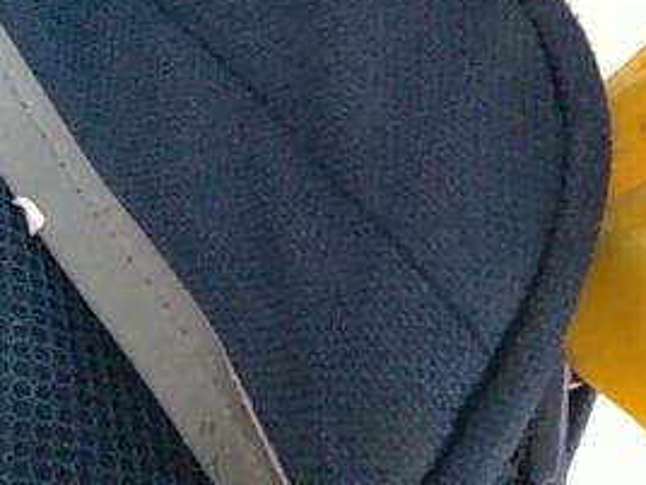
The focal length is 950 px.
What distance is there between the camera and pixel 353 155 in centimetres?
9.6

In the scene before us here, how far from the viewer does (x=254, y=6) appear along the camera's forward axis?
107 mm

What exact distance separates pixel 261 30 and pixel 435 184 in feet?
0.097

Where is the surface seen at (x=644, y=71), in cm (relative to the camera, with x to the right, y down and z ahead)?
(4.1, -2.2, 12.0)

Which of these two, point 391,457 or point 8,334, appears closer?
point 391,457

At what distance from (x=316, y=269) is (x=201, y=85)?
2.8 cm

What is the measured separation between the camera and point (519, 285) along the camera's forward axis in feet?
0.273

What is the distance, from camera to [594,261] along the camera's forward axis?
3.58 inches

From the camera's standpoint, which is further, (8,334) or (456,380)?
(8,334)

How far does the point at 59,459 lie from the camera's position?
4.20 inches

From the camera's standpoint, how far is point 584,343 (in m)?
0.099

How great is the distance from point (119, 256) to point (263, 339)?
0.075 ft

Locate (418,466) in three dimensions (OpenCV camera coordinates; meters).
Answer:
(0.008, 0.018, 0.078)

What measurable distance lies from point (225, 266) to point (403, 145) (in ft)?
0.073

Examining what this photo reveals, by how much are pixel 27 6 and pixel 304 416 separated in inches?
2.52

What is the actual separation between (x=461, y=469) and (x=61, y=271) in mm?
58

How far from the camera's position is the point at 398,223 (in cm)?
9.0

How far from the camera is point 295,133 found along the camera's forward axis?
100 millimetres

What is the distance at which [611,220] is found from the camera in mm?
90

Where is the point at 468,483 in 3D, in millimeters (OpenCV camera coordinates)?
(12, 19, 76)
